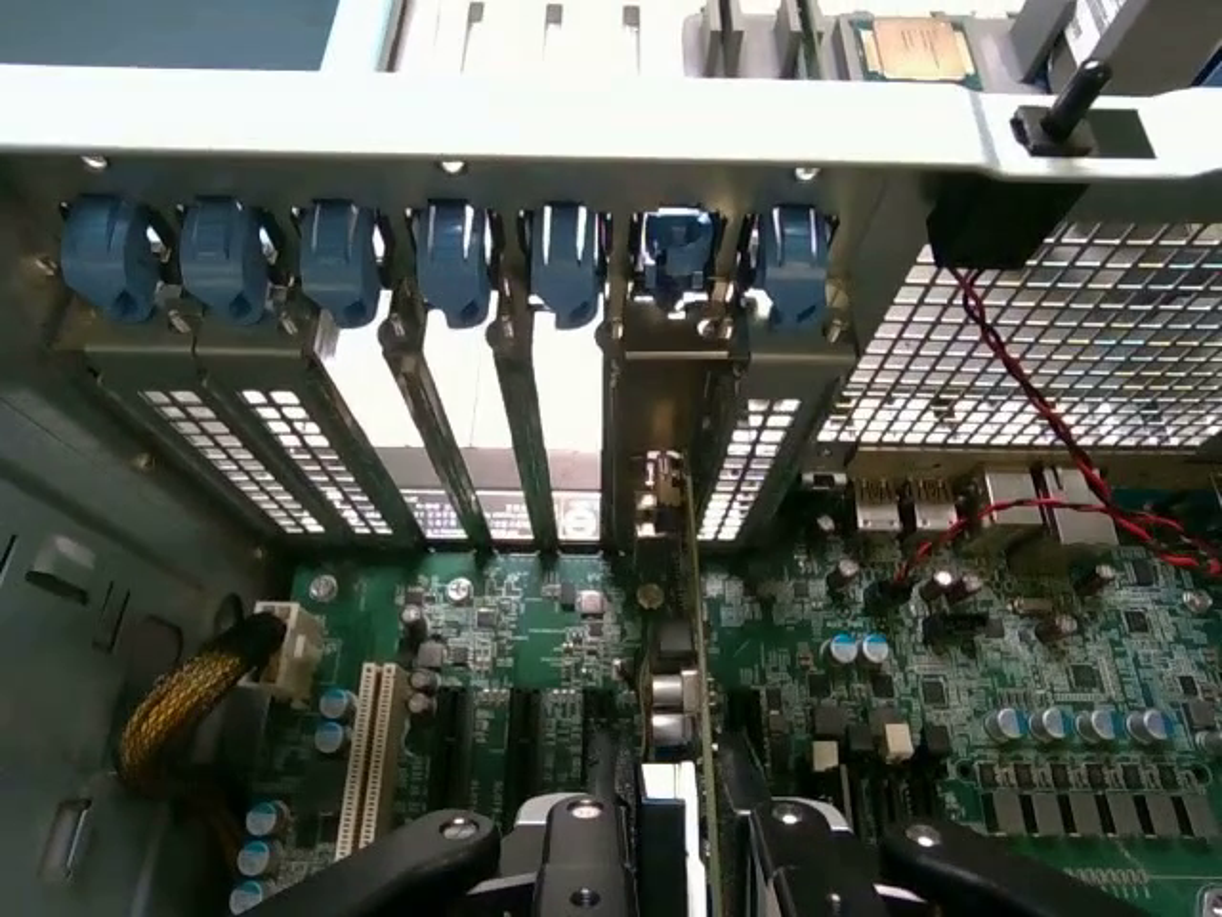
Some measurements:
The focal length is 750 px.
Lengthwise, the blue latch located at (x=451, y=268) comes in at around 22 mm.
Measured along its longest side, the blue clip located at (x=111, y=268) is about 21 mm.
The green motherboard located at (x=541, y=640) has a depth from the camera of 224 mm.
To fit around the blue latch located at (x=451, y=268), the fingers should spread 12 mm.
